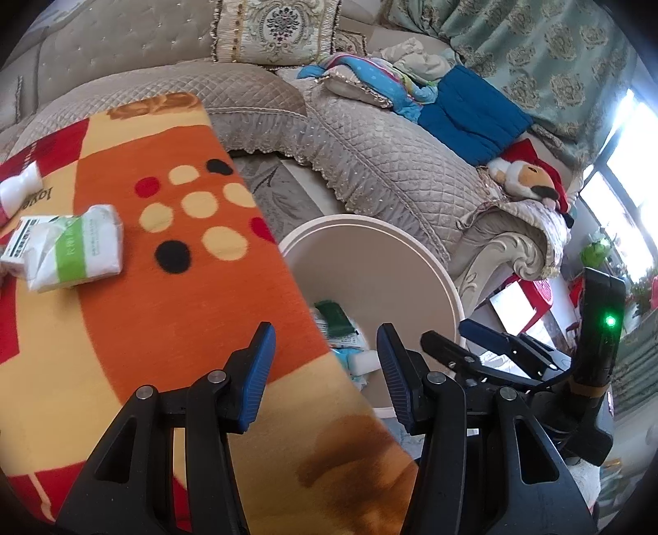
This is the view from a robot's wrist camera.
Is the spot at pixel (x=302, y=316) more distant from the camera than 0.4 m? Nope.
Determine the distance from the spot at pixel (x=348, y=286) to the spot at pixel (x=519, y=205). 0.458 m.
Judging by depth only, is the spot at pixel (x=305, y=340) nearer to the viewer than the spot at pixel (x=230, y=472)? Nope.
